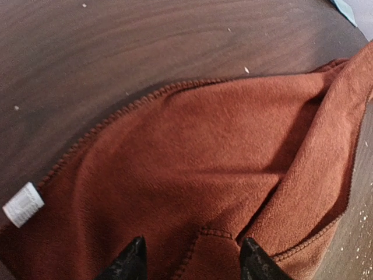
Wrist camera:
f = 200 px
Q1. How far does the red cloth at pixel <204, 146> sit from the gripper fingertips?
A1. 7.0 centimetres from the fingertips.

